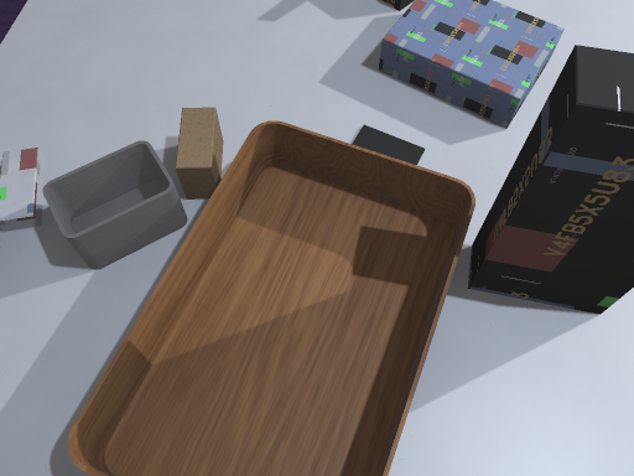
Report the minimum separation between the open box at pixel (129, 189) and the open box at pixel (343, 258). 3.7 centimeters
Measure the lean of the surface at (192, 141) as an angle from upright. 90 degrees
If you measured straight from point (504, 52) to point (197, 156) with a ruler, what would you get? 32.1 centimeters
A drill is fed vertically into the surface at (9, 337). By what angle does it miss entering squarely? 0 degrees
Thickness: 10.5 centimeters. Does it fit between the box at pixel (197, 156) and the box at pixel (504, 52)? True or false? True
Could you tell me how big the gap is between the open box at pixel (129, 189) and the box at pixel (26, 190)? 2.5 centimeters
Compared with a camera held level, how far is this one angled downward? 61 degrees
